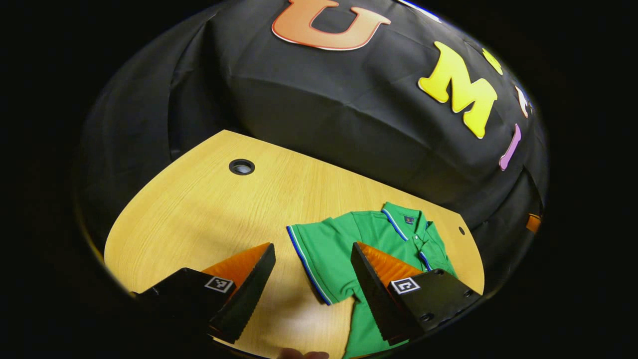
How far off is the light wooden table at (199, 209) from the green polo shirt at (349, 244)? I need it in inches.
9.7 inches
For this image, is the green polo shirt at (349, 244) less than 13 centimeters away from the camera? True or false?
false
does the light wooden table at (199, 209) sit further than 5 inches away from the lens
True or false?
true
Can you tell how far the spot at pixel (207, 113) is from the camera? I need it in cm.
34.3 centimeters
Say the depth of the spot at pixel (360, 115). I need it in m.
0.360 meters
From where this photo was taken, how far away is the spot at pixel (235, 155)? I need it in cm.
32.5 centimeters
